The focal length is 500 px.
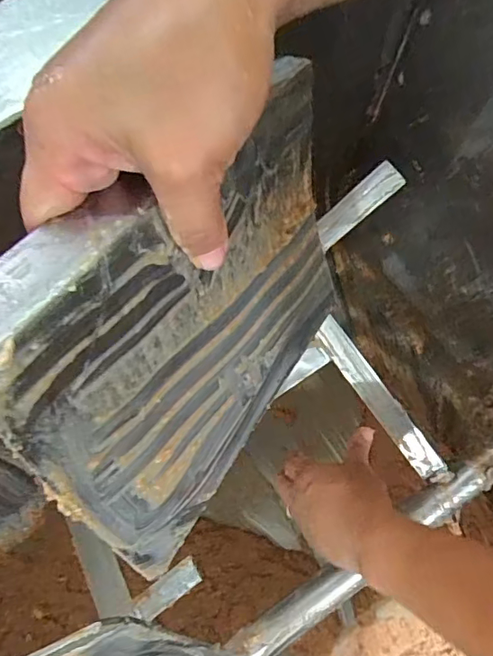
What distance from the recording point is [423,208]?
17.60 inches

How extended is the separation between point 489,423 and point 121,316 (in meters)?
0.521

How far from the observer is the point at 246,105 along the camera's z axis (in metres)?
0.158

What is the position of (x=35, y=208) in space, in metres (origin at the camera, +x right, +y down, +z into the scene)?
(-0.072, -0.040, 0.173)

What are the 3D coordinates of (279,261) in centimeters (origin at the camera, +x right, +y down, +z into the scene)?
(1.8, -3.7, 28.5)

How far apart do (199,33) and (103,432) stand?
0.459ft

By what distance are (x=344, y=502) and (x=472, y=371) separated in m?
0.250

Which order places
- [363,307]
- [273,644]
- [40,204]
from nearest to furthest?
[40,204] < [273,644] < [363,307]

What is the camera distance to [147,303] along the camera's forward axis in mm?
193

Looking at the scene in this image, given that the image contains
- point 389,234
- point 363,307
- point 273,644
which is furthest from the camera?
point 363,307

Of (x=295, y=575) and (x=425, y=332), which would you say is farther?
(x=295, y=575)

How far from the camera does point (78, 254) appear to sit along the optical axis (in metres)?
0.163

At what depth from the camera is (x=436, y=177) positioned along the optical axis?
40.8 cm

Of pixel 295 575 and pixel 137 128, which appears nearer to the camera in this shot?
pixel 137 128

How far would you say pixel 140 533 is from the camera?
22.1cm

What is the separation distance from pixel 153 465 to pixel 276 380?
10.0 cm

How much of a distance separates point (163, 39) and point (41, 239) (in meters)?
0.072

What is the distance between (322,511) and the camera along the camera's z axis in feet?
1.260

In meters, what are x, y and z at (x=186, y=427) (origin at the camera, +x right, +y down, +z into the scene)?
(-0.029, 0.049, 0.239)

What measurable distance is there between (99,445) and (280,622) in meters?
0.324

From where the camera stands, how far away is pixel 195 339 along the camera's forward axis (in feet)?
0.766

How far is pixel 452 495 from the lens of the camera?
0.452 metres

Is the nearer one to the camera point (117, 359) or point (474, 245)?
point (117, 359)
